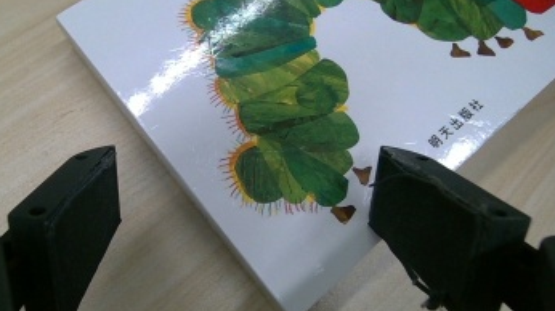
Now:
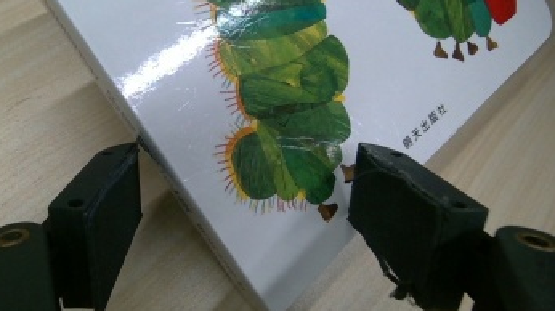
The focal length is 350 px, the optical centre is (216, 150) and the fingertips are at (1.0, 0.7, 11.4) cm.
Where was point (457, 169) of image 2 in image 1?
[514, 170]
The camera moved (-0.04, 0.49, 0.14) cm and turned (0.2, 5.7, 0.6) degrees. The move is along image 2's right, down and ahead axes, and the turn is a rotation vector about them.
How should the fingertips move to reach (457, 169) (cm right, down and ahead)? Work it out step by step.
In image 1: (514, 170)
Lens distortion: small
Without the rotation = (514, 170) rotated by (-0.2, -5.7, -0.6) degrees = (459, 167)
Parallax in x = 459 - 457 = 2 px, too small to triangulate
Depth: about 14.4 cm
Right of the camera: about 10.1 cm
Down from the camera: about 0.8 cm
Offset = (right, down, depth) - fingertips = (10.1, 0.8, 14.4) - (1.0, 0.7, 11.4) = (9.1, 0.1, 3.0) cm
Is that point where the fingertips would close? no
